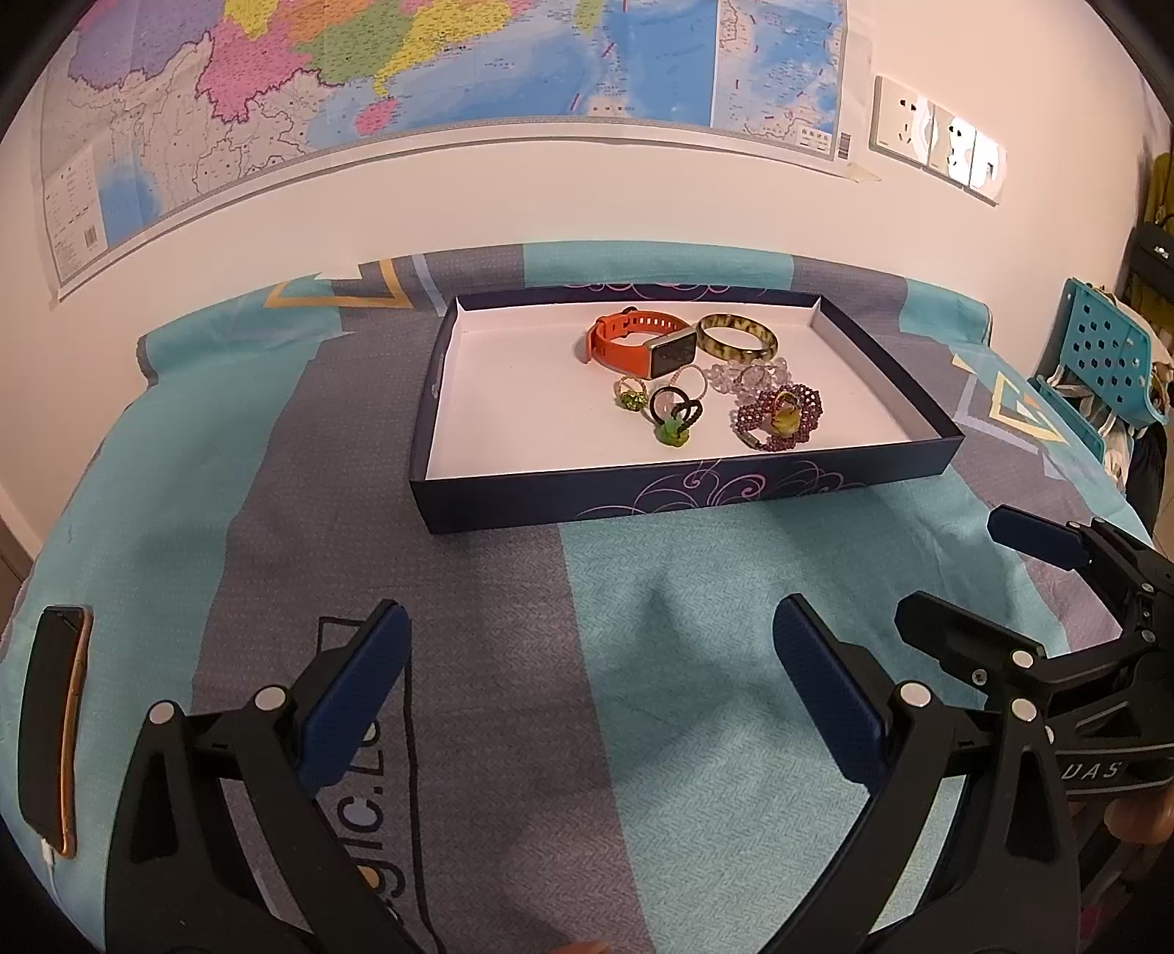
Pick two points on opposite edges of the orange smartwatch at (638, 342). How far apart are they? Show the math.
Physical size ≈ 6.9 cm
Endpoints: (587, 333), (695, 353)
Apparent size = √((695 - 587)² + (353 - 333)²) = 110 px
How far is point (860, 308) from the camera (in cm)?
40.2
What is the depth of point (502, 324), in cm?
30.7
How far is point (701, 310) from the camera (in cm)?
32.2
